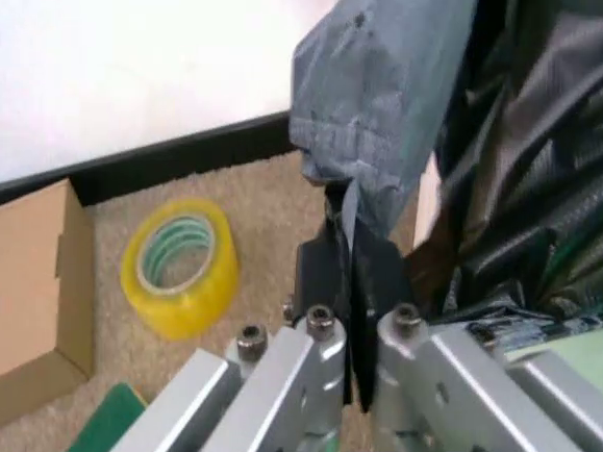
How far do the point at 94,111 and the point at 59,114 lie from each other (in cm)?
3.9

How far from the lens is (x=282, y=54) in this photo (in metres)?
0.41

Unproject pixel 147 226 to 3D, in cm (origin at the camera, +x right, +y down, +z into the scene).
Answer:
(-17.9, 0.1, 39.5)

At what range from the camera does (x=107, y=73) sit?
39.2cm

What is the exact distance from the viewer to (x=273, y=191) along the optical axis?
0.46 meters

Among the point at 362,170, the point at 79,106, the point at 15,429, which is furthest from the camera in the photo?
the point at 79,106

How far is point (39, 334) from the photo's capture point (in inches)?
12.45

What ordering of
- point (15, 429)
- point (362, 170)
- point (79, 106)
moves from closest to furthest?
point (362, 170) < point (15, 429) < point (79, 106)

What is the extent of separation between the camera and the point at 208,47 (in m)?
0.40

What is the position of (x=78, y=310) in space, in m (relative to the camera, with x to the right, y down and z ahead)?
(-0.240, 0.069, 0.363)

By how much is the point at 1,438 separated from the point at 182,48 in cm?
34.8

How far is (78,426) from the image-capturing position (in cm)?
32.3

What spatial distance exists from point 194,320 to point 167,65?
226mm

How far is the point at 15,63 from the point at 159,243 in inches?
8.27

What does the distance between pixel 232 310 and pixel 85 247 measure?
0.21 meters

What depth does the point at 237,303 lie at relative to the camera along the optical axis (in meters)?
0.38

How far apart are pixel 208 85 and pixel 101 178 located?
18.3 centimetres

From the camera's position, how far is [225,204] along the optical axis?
452 millimetres

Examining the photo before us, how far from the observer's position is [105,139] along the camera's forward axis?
438mm

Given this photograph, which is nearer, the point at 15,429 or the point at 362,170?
the point at 362,170

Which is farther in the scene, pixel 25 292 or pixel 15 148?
pixel 15 148

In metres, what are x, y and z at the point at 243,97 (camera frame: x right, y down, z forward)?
(-0.074, -0.124, 0.437)

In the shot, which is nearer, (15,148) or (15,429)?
(15,429)
